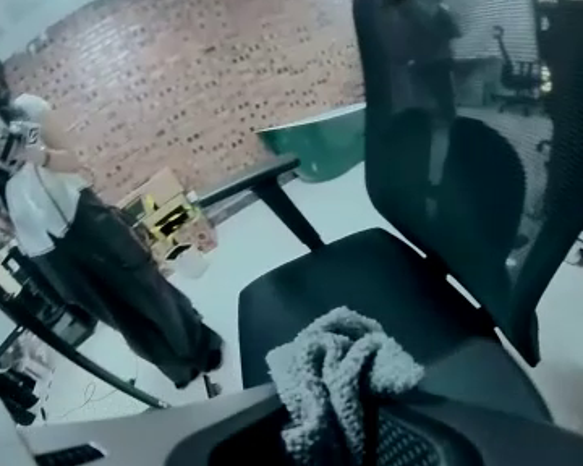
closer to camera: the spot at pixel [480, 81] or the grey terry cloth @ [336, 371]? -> grey terry cloth @ [336, 371]
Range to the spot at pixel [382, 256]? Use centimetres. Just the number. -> 57.2
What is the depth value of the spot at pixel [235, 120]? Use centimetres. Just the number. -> 266.5
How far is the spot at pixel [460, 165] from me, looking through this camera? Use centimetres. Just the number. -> 26.8
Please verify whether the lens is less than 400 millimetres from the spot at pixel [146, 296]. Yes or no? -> No.
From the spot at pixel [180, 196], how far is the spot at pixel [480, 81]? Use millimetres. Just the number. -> 2419
